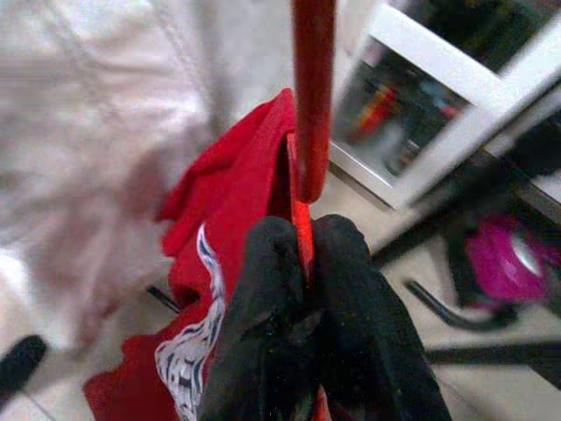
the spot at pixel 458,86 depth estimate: 26.8 in
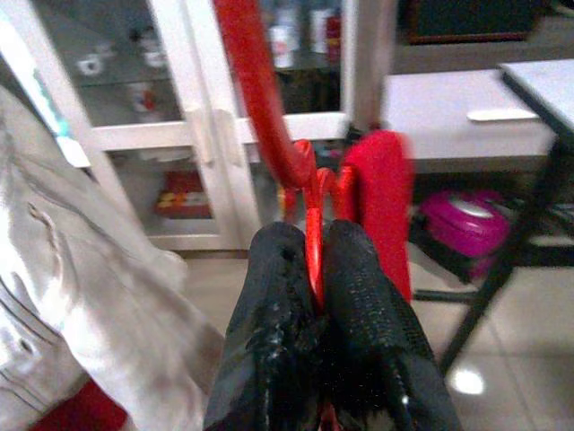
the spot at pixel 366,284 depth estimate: 2.6 in
